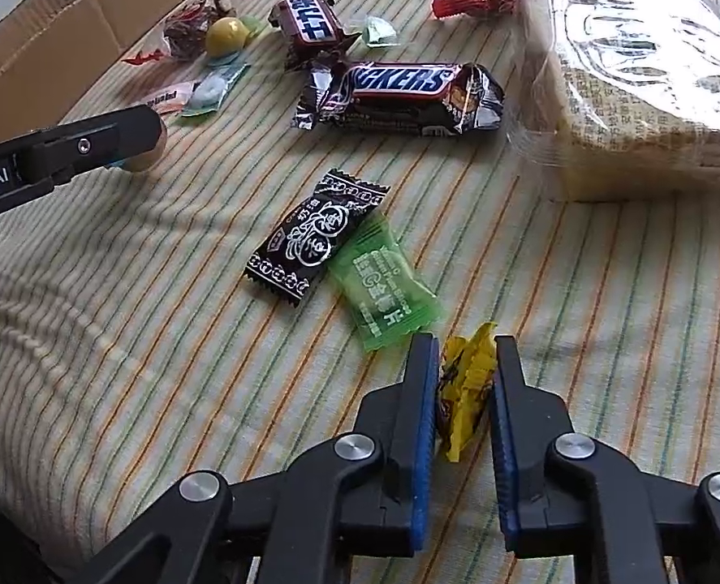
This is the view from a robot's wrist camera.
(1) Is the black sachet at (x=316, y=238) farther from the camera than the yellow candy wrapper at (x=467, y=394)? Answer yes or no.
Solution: yes
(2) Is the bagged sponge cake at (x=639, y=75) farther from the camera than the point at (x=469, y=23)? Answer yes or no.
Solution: no
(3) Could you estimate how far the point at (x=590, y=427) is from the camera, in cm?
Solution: 11.0 cm
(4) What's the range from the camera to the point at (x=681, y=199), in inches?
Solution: 5.2 in
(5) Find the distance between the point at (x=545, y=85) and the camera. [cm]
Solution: 13.1 cm
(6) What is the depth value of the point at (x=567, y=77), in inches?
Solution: 4.9 in
